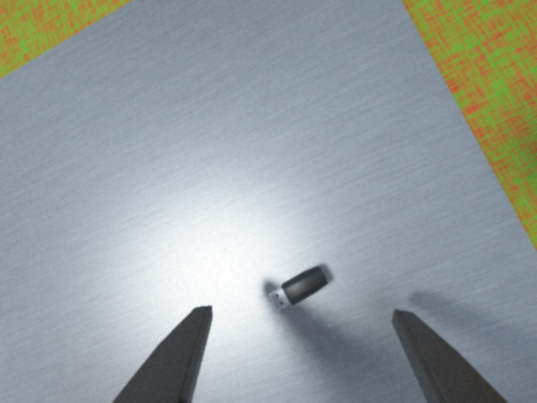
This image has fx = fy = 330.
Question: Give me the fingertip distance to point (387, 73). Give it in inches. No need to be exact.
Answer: 4

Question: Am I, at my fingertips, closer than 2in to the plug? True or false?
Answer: True

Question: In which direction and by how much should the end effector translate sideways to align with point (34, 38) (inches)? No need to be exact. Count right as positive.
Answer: -6

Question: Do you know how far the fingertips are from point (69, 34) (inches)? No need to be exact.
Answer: 8

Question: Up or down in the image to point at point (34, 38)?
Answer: up

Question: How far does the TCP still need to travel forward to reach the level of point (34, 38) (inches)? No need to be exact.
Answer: 5

